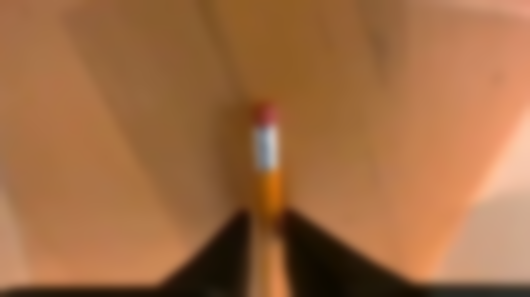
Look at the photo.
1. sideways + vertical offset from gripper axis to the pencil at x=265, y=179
left: 0.2cm / up: 1.7cm
